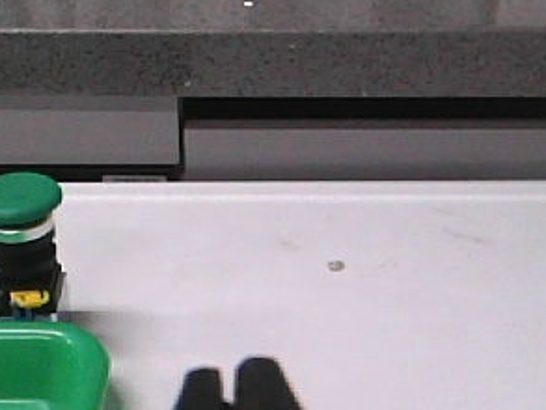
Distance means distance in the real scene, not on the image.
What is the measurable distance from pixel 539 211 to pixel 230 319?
20.3 centimetres

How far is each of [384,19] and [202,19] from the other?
104 millimetres

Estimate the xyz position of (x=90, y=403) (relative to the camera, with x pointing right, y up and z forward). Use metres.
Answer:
(-0.070, -0.076, 0.349)

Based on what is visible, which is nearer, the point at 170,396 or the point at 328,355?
the point at 170,396

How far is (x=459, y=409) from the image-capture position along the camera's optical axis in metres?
0.387

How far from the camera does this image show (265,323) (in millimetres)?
435

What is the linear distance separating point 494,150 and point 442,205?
0.182 ft

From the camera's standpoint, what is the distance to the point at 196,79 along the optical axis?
1.690 feet

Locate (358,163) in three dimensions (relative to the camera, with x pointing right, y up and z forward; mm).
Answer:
(52, 26, 563)

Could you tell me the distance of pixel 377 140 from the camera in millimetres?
556

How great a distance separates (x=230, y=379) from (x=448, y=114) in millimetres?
256

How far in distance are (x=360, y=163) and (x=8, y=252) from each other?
0.825 feet

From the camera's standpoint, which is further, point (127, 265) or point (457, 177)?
point (457, 177)

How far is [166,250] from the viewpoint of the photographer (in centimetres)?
48.9

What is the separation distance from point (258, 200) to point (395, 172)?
3.55 inches

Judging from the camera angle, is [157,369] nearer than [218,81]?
Yes

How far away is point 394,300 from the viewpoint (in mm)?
452

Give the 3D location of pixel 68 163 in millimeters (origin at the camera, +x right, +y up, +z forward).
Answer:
(-126, 26, 558)

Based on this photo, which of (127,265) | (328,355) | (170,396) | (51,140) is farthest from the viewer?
(51,140)

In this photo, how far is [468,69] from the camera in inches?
20.32

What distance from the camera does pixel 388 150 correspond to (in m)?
0.559

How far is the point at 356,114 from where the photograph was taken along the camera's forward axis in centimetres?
54.9

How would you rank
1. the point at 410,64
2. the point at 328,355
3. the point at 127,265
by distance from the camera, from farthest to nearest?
the point at 410,64 → the point at 127,265 → the point at 328,355
